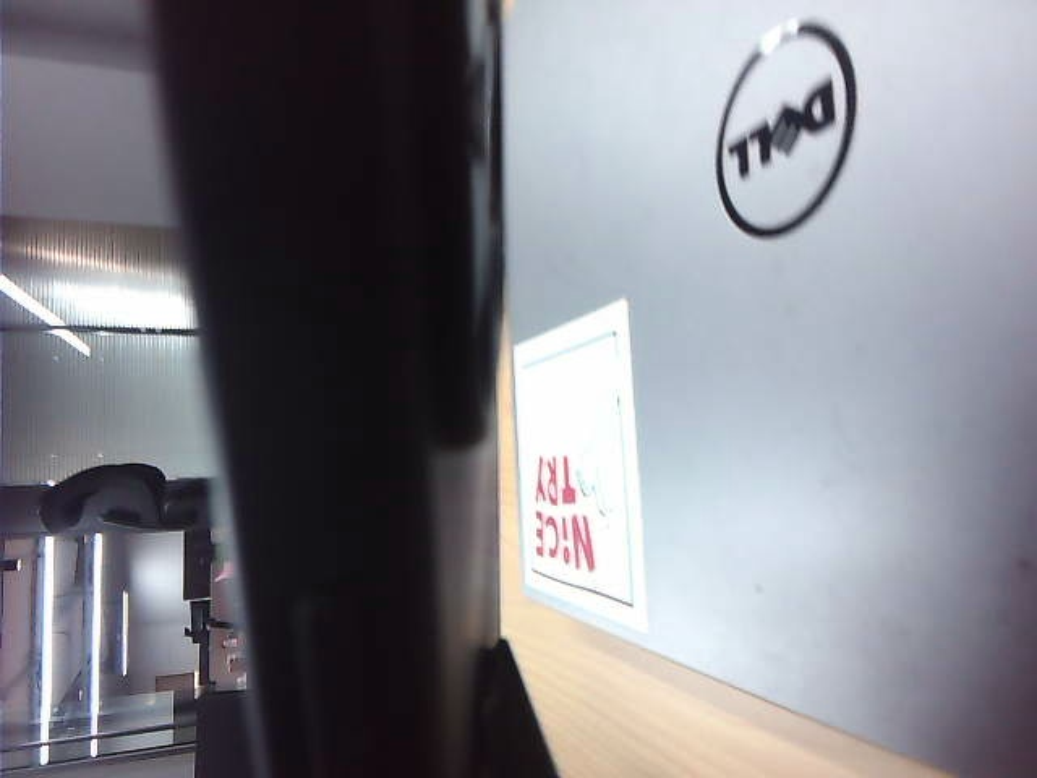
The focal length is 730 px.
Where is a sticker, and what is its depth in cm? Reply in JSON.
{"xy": [574, 381], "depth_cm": 24.0}
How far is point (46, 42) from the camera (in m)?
2.802
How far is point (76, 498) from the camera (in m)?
1.288
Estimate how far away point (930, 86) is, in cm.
11.5
